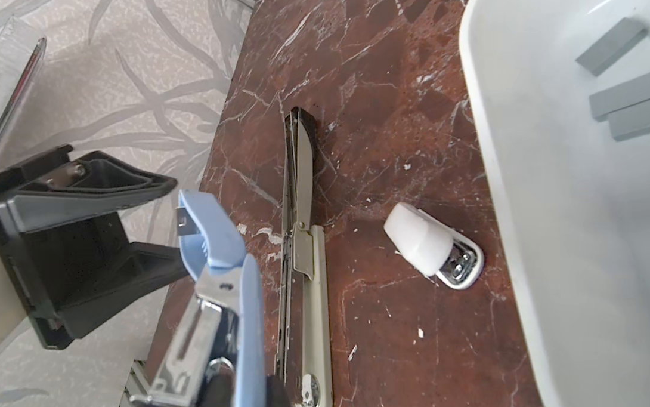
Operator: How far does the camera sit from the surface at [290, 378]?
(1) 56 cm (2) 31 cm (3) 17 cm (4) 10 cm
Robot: 2
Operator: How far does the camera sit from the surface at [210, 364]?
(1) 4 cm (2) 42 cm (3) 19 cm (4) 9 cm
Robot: 4
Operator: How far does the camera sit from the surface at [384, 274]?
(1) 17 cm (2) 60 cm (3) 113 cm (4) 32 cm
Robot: 4
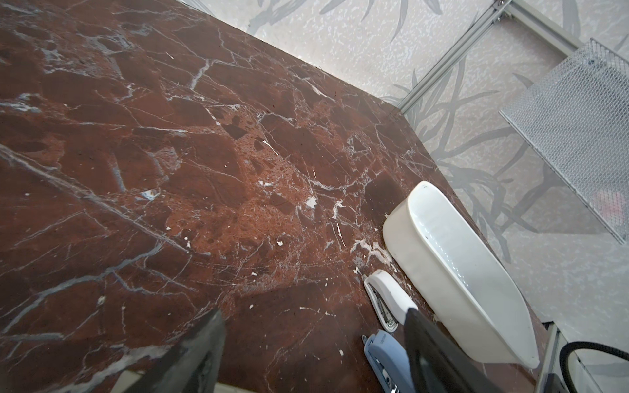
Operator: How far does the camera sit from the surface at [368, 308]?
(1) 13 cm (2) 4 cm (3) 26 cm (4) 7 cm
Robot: 3
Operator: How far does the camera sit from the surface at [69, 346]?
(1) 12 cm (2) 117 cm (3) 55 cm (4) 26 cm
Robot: 1
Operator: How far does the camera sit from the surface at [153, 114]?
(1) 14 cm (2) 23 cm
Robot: 2
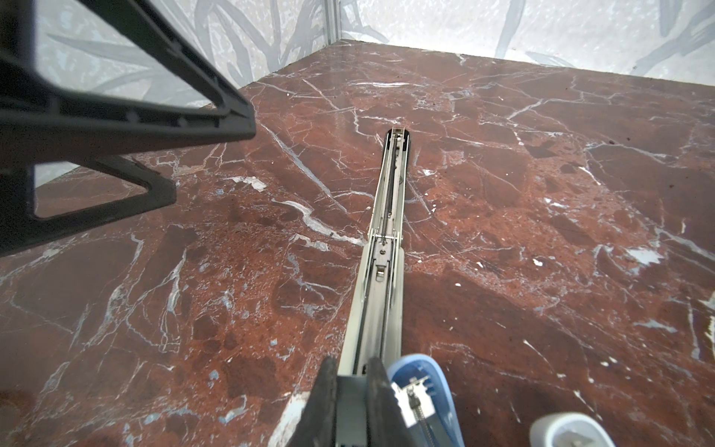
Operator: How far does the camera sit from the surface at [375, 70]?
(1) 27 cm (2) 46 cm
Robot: 2
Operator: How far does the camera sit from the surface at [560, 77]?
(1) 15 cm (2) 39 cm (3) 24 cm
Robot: 2
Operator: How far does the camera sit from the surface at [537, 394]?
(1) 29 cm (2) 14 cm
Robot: 2
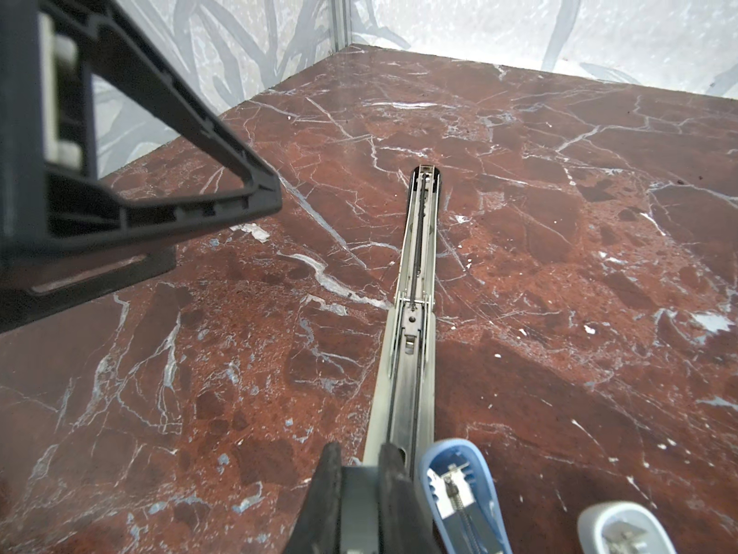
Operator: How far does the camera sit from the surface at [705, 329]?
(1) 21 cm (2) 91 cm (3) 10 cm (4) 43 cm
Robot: 1
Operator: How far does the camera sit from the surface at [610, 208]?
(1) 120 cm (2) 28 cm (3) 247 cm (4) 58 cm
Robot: 2
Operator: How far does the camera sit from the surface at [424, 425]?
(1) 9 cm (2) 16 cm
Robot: 2
